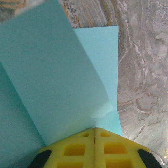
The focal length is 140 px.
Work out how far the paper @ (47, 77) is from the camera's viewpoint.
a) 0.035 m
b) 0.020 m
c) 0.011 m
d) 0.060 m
d)
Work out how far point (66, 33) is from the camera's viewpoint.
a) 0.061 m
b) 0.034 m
a)
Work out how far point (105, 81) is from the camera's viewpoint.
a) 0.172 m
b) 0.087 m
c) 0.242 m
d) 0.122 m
b)
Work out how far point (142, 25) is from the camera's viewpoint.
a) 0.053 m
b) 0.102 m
b)
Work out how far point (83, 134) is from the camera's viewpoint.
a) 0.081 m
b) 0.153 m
a)
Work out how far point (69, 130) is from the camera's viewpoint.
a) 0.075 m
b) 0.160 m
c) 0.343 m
a)
